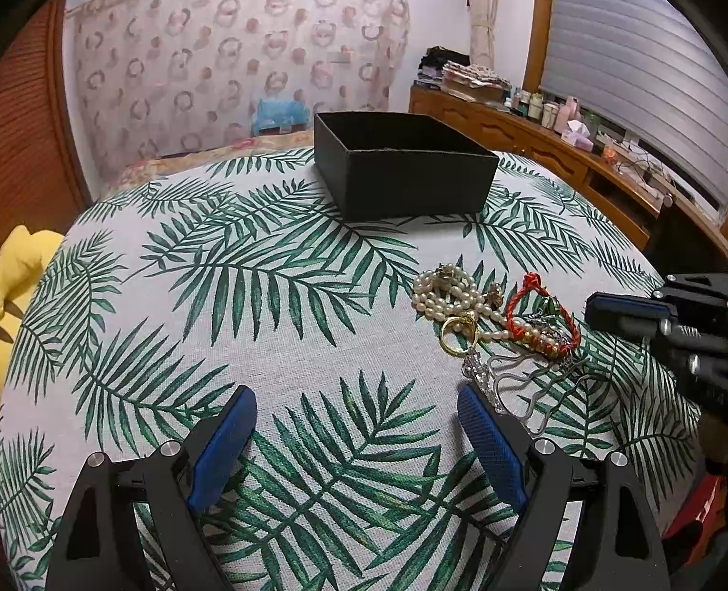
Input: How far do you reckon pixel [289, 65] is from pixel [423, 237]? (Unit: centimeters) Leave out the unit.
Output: 201.3
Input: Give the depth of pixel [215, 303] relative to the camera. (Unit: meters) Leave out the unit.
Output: 0.152
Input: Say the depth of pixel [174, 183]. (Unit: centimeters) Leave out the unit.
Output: 25.9
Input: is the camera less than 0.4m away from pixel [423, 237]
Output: Yes.
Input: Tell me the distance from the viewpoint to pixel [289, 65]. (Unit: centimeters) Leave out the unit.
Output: 145.1
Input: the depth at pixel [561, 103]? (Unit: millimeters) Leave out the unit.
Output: 1215
